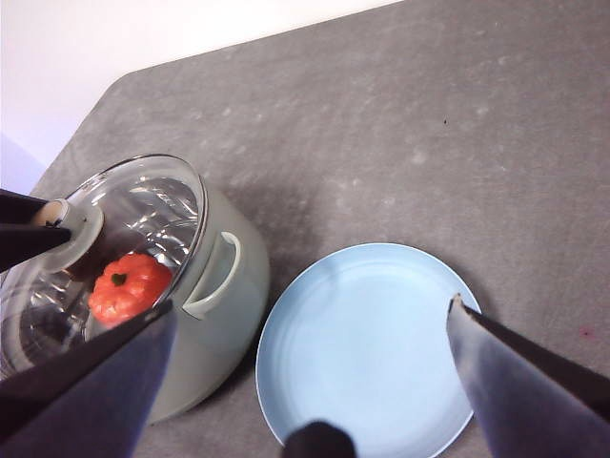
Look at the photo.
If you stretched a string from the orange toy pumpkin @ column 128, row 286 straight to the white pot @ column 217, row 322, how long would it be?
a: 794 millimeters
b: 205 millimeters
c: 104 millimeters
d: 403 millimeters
c
